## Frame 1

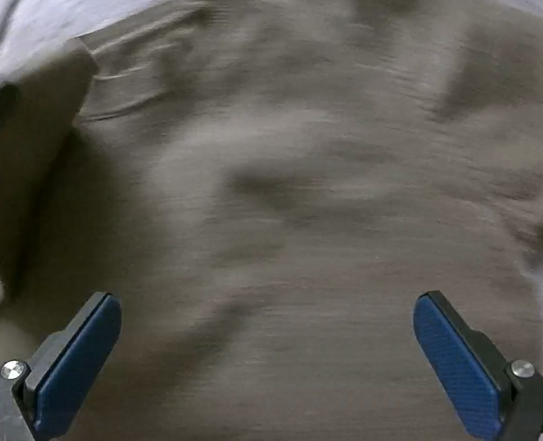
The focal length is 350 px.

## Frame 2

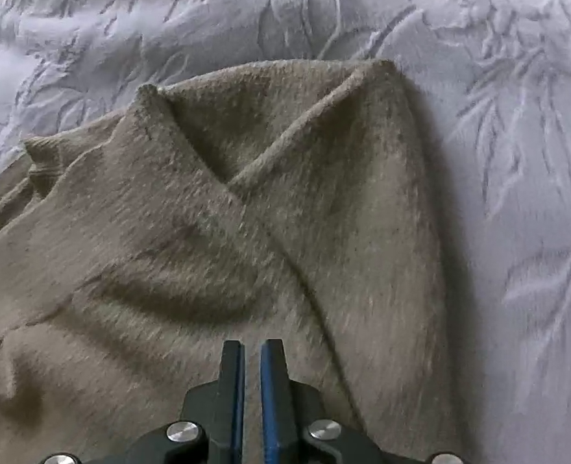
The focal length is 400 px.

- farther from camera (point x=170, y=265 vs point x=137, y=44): point x=137, y=44
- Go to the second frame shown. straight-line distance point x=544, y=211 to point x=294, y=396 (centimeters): 10.1
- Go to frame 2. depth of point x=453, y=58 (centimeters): 13.3
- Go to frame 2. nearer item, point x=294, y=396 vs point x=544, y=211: point x=294, y=396
